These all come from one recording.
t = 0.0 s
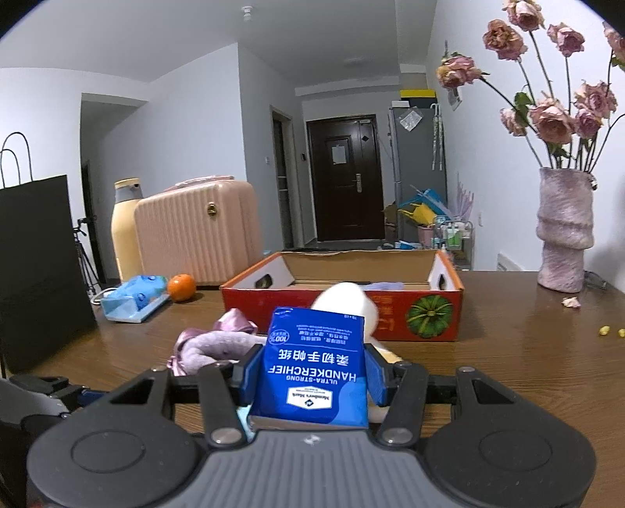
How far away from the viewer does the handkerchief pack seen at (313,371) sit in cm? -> roughly 12 cm
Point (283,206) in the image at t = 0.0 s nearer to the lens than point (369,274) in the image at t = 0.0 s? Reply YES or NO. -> NO
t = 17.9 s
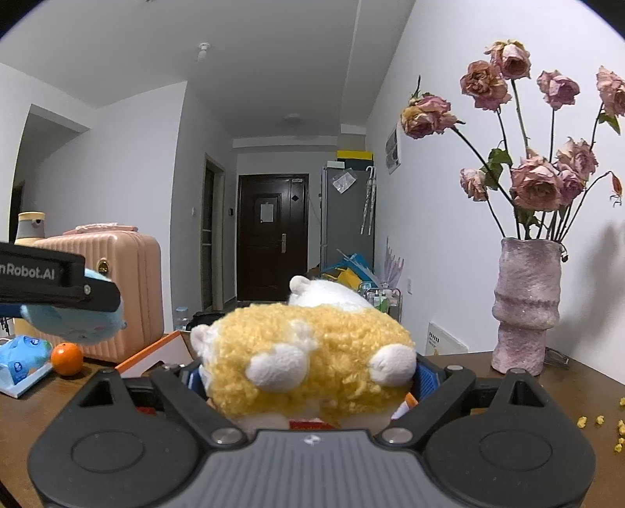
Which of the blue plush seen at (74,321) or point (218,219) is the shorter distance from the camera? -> the blue plush seen at (74,321)
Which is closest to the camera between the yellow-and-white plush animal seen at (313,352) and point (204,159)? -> the yellow-and-white plush animal seen at (313,352)
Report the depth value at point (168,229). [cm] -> roughly 245 cm
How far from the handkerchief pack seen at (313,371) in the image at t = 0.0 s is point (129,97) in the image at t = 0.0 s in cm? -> roughly 380 cm
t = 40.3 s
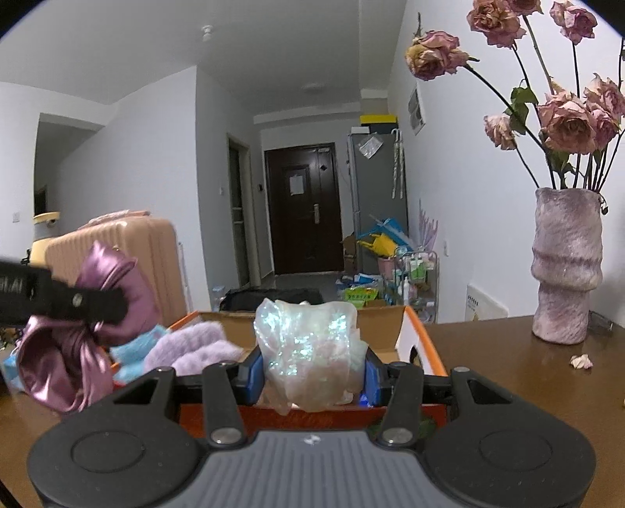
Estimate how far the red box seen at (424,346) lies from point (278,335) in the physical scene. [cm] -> roughly 20 cm
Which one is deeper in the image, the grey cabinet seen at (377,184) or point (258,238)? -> point (258,238)
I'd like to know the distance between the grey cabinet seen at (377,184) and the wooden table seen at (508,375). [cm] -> roughly 269 cm
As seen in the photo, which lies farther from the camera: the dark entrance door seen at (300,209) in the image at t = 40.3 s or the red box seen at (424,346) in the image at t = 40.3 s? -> the dark entrance door
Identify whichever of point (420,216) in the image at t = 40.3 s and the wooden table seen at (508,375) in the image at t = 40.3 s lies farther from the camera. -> point (420,216) in the image at t = 40.3 s
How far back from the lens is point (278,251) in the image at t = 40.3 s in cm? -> roughly 480 cm
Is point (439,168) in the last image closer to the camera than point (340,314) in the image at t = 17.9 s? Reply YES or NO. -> NO
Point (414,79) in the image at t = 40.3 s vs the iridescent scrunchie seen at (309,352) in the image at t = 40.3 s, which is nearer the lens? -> the iridescent scrunchie seen at (309,352) in the image at t = 40.3 s
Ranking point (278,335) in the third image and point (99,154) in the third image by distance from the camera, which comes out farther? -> point (99,154) in the third image
